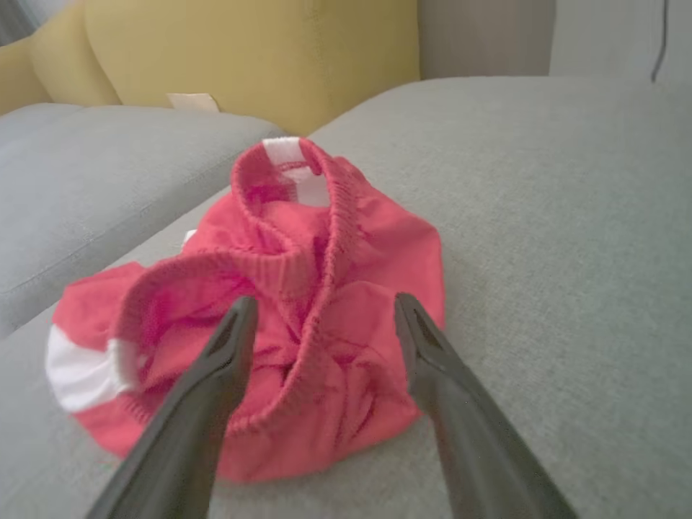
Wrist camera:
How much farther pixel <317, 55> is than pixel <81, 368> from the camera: 18 inches.
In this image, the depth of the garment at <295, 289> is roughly 5 inches.
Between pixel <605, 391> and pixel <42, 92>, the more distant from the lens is pixel <42, 92>.
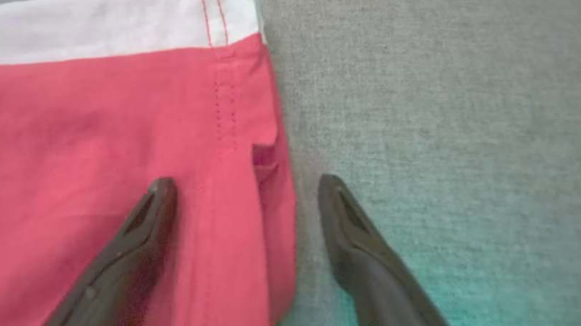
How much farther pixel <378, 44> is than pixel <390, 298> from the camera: 3 inches.
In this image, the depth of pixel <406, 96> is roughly 5 inches.
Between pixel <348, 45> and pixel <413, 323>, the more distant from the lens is pixel <348, 45>.
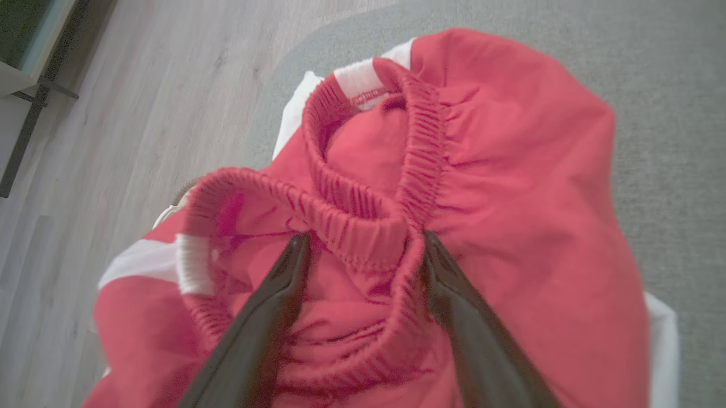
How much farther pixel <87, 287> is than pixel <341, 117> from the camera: 28 inches.
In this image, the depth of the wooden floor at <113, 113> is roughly 40 inches.
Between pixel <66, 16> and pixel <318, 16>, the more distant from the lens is pixel <66, 16>.
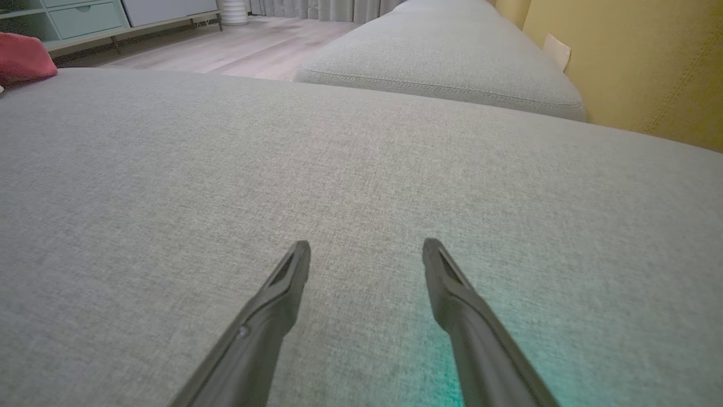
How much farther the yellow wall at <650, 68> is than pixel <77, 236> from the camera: 10 inches.
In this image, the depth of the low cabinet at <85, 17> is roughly 60 inches.
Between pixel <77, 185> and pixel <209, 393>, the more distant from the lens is pixel <77, 185>.
